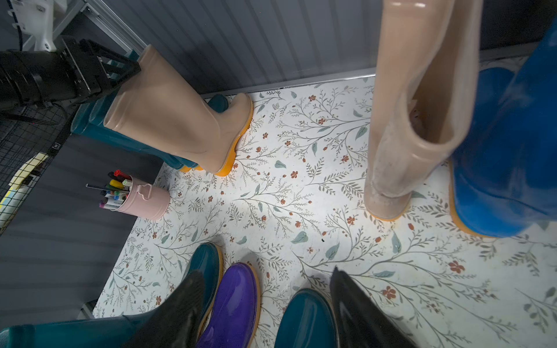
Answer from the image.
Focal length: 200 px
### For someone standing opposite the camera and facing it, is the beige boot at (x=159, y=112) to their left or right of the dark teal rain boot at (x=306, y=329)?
Right

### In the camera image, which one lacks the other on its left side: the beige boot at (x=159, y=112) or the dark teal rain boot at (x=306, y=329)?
The beige boot

